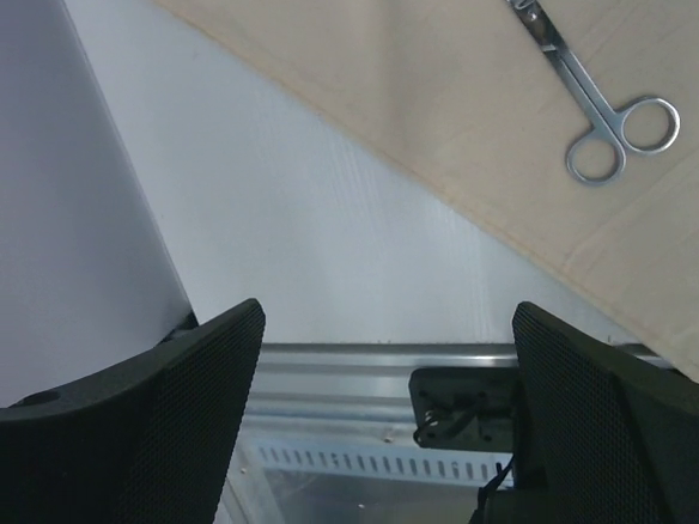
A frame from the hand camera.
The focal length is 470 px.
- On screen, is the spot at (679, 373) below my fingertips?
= yes
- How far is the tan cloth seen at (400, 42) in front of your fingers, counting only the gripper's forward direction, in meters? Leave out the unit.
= 0.138
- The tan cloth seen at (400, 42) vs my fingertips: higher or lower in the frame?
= higher
